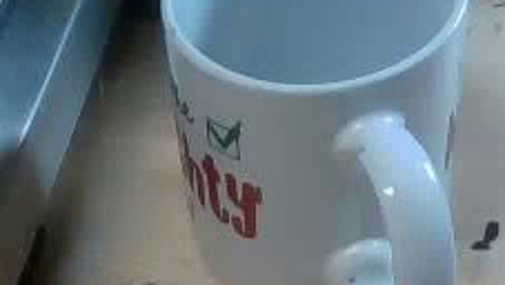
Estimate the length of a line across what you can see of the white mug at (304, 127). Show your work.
Actual span ~ 7.7 cm
Edges: (177, 122), (455, 134)
Span in pixels = sqrt((455 - 177)**2 + (134 - 122)**2) = 278 px
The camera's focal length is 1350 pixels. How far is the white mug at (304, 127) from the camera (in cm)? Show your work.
Distance = focal length * actual span / span in pixels = 1350 * 7.7 / 278 = 37.4 cm
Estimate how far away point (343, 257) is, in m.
0.384
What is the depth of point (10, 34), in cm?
43.0
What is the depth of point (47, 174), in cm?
42.4
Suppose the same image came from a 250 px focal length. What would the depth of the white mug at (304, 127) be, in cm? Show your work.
Distance = focal length * actual span / span in pixels = 250 * 7.7 / 278 = 6.9 cm
